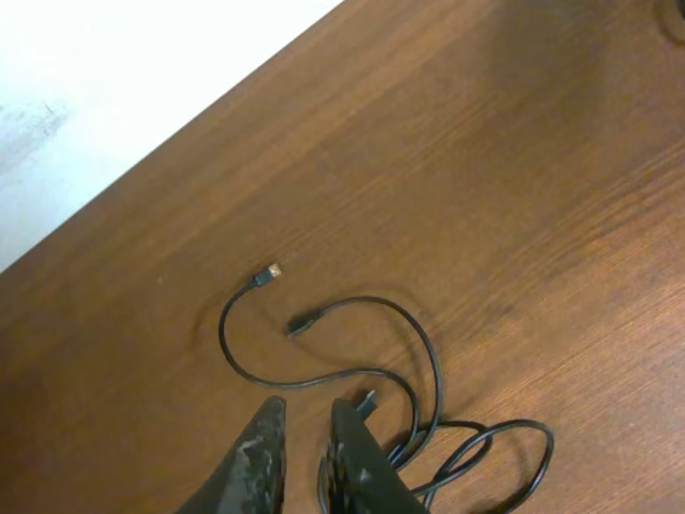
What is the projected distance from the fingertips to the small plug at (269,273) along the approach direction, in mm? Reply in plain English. Along the tool axis, the small plug at (269,273) sits beyond the tool tip by 381 mm.
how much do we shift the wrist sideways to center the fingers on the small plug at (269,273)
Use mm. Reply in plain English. The horizontal offset in the image from the tool tip to the small plug at (269,273) is 52 mm left.
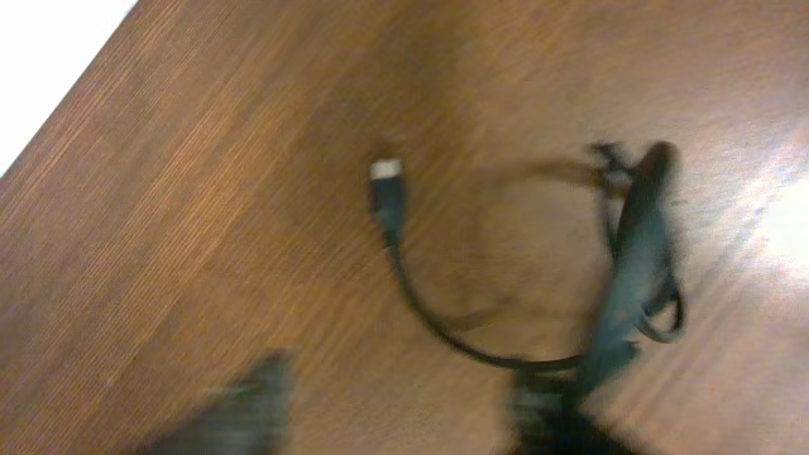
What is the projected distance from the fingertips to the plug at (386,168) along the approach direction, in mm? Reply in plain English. Along the tool axis, the plug sits beyond the tool tip by 174 mm.
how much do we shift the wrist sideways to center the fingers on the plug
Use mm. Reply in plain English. The horizontal offset in the image from the tool tip to the plug is 11 mm left.
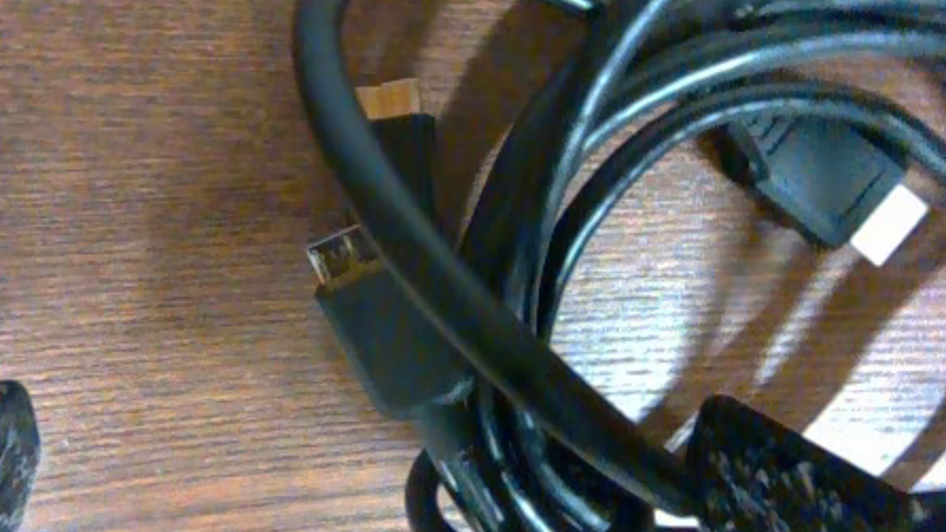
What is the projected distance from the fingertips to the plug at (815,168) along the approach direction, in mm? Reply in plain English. Along the tool axis, the plug at (815,168) sits beyond the tool tip by 41 mm.
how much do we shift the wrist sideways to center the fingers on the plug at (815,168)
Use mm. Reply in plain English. The horizontal offset in the image from the tool tip to the plug at (815,168) is 79 mm right.
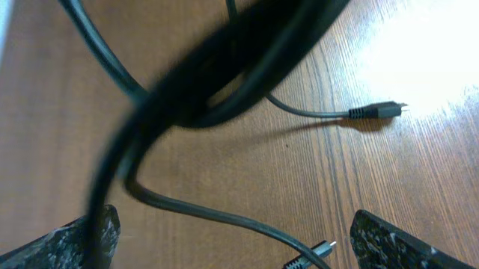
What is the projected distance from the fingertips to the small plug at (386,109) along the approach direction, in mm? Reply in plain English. Along the tool axis, the small plug at (386,109) sits beyond the tool tip by 152 mm.
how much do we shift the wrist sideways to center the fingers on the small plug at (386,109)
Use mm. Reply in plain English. The horizontal offset in the image from the tool tip to the small plug at (386,109) is 143 mm right.
